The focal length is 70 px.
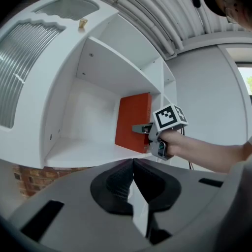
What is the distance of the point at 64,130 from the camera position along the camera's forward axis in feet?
0.969

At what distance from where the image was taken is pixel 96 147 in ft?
0.885

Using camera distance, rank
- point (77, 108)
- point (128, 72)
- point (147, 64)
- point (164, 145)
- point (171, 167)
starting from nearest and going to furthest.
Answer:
point (171, 167) < point (164, 145) < point (128, 72) < point (77, 108) < point (147, 64)

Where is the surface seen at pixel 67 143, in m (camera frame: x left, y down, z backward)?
(0.217, 0.063, -0.238)

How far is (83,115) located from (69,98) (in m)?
0.107

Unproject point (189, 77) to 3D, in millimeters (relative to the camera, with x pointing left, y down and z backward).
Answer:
(-819, -642, -670)

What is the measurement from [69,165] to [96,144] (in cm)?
21.2

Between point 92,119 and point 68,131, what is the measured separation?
5.18 inches

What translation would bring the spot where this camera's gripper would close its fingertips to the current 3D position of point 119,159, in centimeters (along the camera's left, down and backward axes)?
(3.9, 4.5, -9.5)

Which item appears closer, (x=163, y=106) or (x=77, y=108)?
(x=77, y=108)

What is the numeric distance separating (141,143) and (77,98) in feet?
1.184

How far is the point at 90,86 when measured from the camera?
35.4cm

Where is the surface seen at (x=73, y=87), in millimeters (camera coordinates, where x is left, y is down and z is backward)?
(260, -184, -304)

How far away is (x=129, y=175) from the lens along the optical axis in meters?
0.094

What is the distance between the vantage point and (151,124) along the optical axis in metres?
0.228

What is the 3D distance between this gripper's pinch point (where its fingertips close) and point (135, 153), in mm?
165

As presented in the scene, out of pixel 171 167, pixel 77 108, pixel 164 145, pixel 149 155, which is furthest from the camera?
pixel 77 108

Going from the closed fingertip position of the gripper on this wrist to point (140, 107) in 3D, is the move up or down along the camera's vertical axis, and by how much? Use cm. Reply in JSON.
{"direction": "up", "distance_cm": 12.9}

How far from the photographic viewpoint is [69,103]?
0.993 ft

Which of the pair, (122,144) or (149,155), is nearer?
(149,155)

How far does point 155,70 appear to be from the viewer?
15.44 inches

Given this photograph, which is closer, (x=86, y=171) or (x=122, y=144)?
(x=86, y=171)

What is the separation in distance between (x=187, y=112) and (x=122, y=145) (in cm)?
83.7

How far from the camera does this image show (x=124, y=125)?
0.362 metres

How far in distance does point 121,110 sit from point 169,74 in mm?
538

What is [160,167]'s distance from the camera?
7.4 cm

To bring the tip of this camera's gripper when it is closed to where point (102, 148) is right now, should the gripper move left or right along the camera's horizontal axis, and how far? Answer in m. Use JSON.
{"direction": "left", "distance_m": 0.110}
